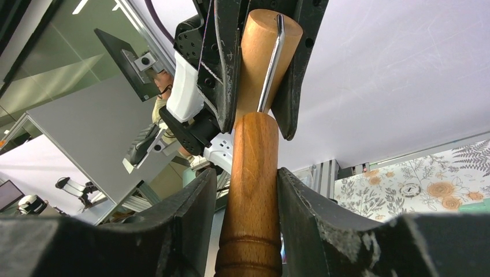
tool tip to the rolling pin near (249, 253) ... 5.7 centimeters
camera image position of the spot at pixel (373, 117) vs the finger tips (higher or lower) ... higher
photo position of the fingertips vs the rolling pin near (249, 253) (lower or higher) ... higher
